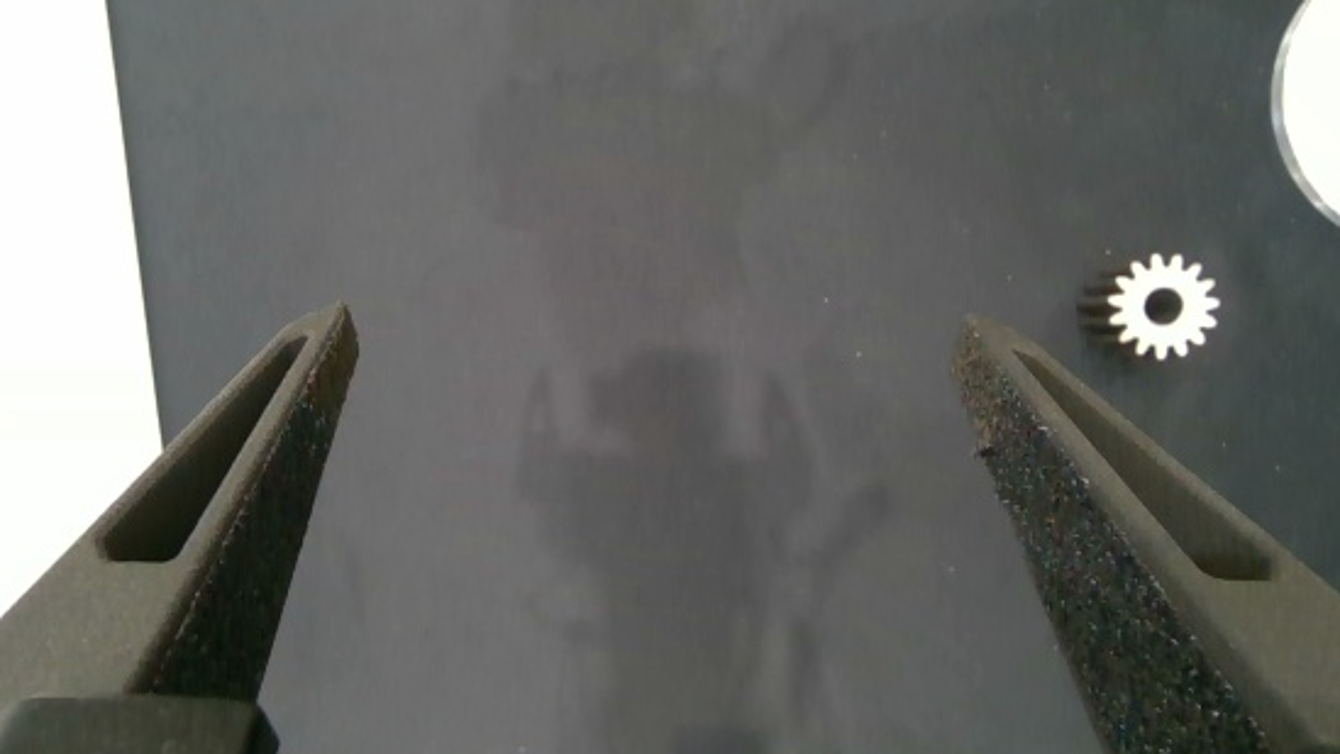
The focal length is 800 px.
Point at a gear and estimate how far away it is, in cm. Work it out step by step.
Pixel: (1150, 306)
Edge pixels: (1107, 277), (1206, 329)
Apparent size = sqrt((1206 - 1107)^2 + (329 - 277)^2) = 112 px
Physical size: about 4.4 cm
Distance from the camera = focal length * physical size / apparent size = 800 * 4.4 / 112 = 31.4 cm
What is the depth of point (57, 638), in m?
0.07
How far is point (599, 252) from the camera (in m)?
0.36
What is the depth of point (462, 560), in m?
0.37
